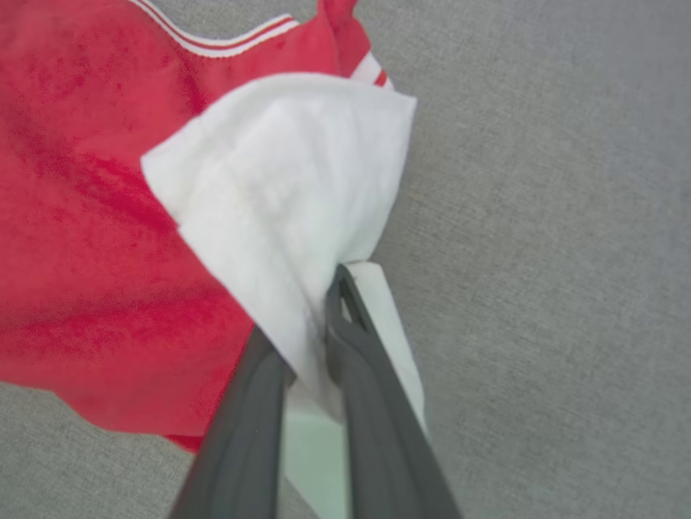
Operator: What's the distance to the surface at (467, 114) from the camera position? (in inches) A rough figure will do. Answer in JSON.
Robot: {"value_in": 7}
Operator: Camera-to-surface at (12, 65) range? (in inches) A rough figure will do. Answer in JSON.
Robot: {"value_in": 6}
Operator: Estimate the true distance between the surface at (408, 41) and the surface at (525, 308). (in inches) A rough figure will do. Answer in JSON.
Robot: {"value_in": 6}
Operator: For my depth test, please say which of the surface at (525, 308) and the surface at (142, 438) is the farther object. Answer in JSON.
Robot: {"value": "surface at (525, 308)"}
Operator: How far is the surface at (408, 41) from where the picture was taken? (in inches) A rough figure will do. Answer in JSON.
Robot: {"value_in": 8}
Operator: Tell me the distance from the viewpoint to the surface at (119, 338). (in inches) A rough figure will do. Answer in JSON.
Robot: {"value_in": 5}
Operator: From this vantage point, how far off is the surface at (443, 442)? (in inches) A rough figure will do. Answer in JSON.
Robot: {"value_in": 7}
